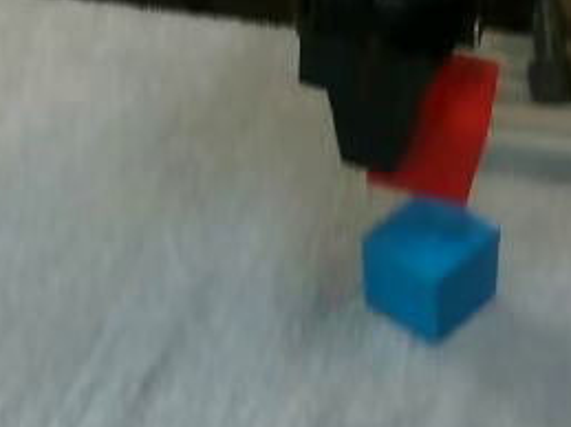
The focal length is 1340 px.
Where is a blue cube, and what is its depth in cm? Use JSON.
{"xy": [431, 258], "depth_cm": 51.9}
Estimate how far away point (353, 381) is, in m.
0.514
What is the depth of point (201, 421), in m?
0.502
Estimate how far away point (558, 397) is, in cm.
50.4
